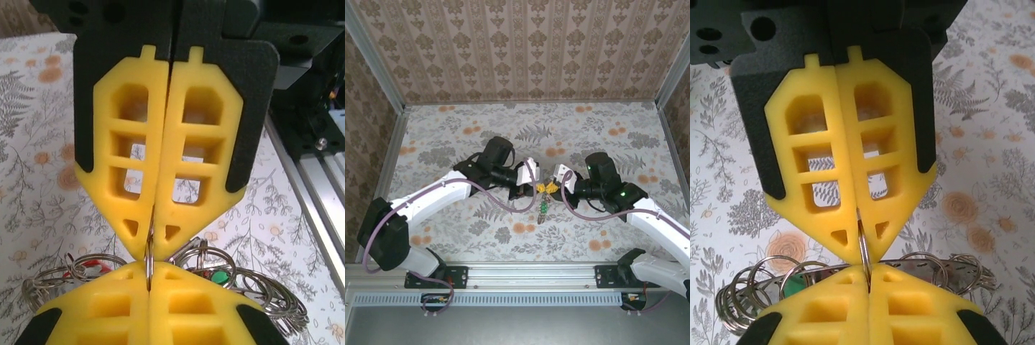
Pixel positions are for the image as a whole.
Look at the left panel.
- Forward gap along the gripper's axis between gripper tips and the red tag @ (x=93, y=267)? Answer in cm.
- 14.3cm
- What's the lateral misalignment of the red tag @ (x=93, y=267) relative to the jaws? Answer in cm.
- Left 5.3cm
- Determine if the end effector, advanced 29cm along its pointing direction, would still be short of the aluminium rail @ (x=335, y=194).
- No
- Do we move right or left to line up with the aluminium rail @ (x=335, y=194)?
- Right
